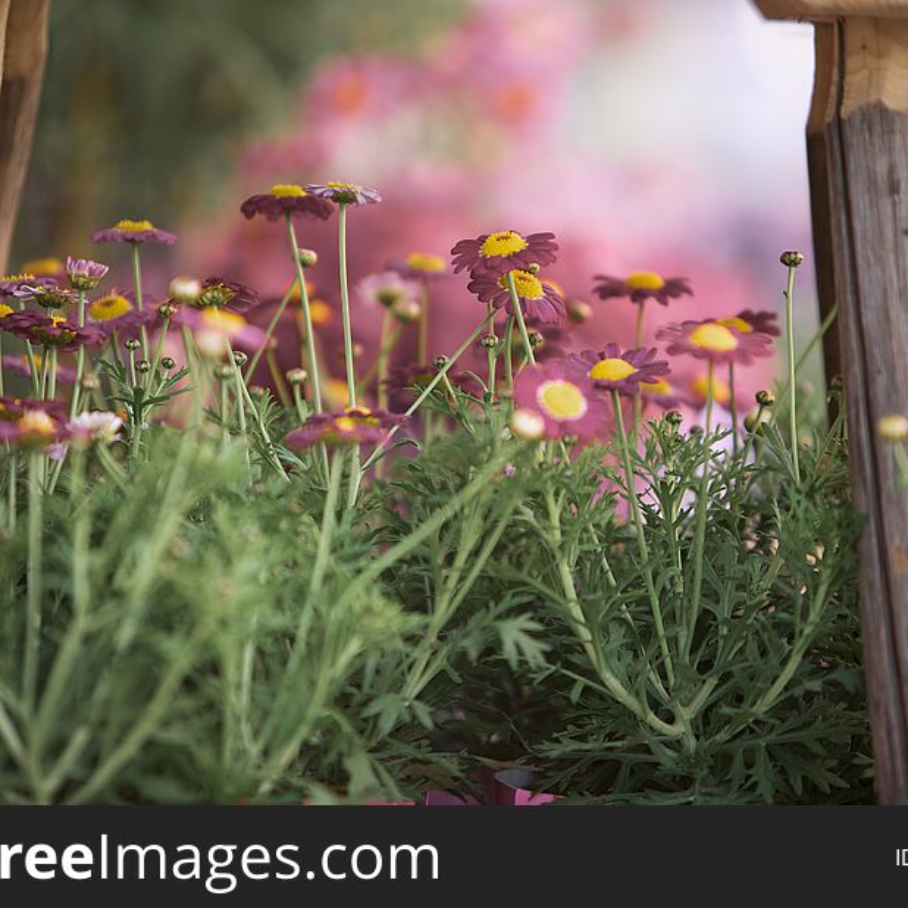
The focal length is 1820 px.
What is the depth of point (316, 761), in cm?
65.4
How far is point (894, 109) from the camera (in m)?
0.662
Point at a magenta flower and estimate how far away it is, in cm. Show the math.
Position in the image: (346, 428)
Edge pixels: (285, 437), (407, 419)
Apparent size = √((407 - 285)² + (437 - 419)²) = 123 px
Real size ≈ 4.1 cm
Depth = focal length × real size / apparent size = 1820 × 4.1 / 123 = 60.7 cm
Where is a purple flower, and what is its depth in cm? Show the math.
Position in the image: (504, 251)
Edge pixels: (451, 257), (559, 246)
Apparent size = √((559 - 451)² + (257 - 246)²) = 109 px
Real size ≈ 4.1 cm
Depth = focal length × real size / apparent size = 1820 × 4.1 / 109 = 68.5 cm
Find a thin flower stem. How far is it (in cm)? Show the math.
Position in the image: (698, 532)
Edge pixels: (686, 658), (710, 362)
Apparent size = √((710 - 686)² + (658 - 362)²) = 297 px
Real size ≈ 10.9 cm
Depth = focal length × real size / apparent size = 1820 × 10.9 / 297 = 66.8 cm
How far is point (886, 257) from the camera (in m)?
0.657
